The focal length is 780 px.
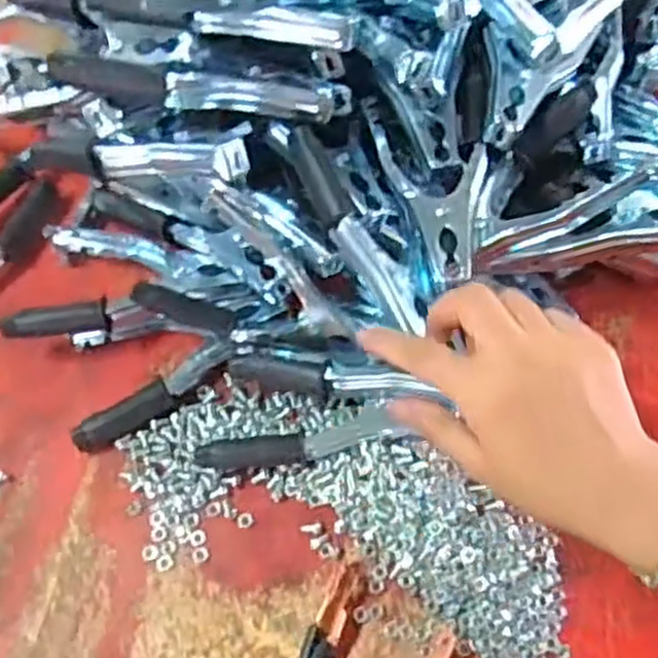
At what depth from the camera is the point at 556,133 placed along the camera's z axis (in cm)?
45.2

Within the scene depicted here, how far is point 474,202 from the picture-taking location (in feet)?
1.466

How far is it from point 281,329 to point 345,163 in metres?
0.106

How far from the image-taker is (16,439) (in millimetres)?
494

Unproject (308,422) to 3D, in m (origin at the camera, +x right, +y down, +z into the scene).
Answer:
(-0.011, 0.056, 0.471)

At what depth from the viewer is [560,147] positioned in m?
0.464

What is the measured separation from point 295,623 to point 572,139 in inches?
12.66

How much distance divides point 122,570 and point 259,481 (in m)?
0.088

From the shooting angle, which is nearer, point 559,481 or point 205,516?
point 559,481

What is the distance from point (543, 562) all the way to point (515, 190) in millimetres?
220

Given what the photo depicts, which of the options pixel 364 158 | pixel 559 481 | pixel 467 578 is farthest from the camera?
pixel 364 158

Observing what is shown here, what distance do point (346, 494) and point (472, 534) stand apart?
0.074 meters

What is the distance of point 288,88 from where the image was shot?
1.503 ft

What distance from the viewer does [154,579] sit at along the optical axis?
0.444 m

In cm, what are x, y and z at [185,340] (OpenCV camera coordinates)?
(-9.0, 0.7, 51.0)

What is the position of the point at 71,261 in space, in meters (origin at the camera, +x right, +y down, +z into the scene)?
(-0.171, -0.045, 0.542)

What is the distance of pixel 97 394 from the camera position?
1.638 feet

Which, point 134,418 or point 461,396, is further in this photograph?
point 134,418

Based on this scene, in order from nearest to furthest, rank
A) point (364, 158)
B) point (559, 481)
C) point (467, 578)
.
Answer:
point (559, 481) < point (467, 578) < point (364, 158)

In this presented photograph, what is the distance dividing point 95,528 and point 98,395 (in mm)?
83

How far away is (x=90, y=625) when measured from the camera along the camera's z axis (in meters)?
0.438

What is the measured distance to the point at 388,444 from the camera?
1.496 ft

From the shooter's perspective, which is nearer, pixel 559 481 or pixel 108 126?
pixel 559 481
